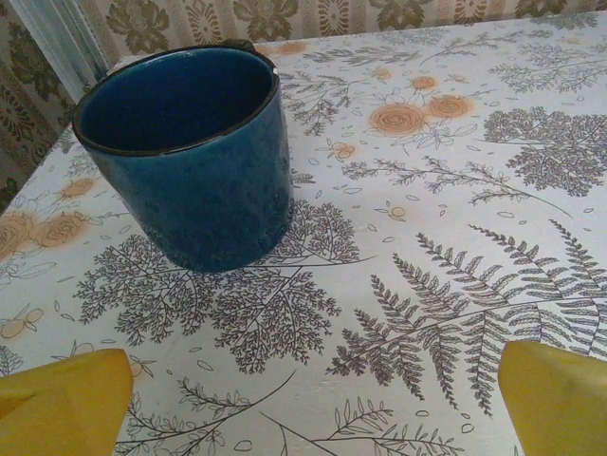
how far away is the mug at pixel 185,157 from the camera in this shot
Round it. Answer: 5 in
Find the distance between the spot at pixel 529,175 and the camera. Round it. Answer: 9 in
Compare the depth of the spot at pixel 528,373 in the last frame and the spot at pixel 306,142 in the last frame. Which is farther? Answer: The spot at pixel 306,142 in the last frame
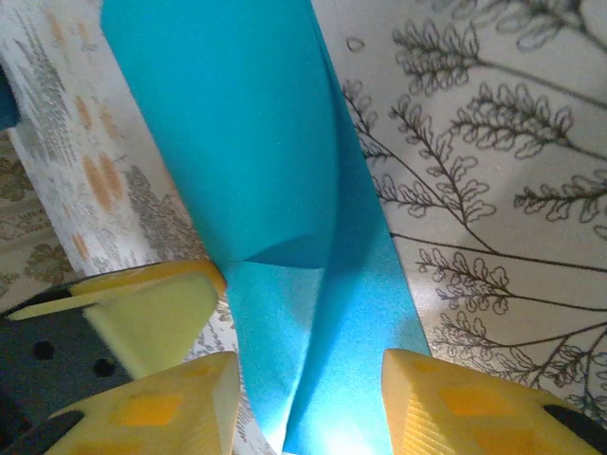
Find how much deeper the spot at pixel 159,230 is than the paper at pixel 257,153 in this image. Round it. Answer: 4 in
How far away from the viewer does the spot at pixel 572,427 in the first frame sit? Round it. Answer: 3 in
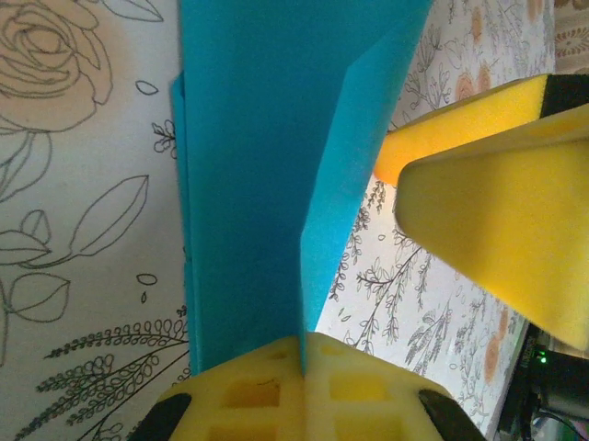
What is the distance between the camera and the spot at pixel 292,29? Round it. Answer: 3 in
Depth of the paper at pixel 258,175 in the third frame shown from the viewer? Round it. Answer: 3 in
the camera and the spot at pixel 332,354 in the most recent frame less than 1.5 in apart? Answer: No
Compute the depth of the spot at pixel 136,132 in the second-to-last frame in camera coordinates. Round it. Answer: 7 in
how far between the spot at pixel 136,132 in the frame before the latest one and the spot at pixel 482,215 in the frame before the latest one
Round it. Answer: 6 in
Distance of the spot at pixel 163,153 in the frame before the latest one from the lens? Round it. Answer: 6 in
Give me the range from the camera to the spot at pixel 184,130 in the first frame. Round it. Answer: 8 in
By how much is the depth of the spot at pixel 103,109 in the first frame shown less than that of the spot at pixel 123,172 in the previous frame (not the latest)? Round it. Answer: 1 in
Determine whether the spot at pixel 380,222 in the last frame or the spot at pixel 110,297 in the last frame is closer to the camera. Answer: The spot at pixel 110,297 in the last frame
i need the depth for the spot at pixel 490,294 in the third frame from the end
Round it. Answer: 7 in
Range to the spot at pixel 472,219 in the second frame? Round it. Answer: 3 in
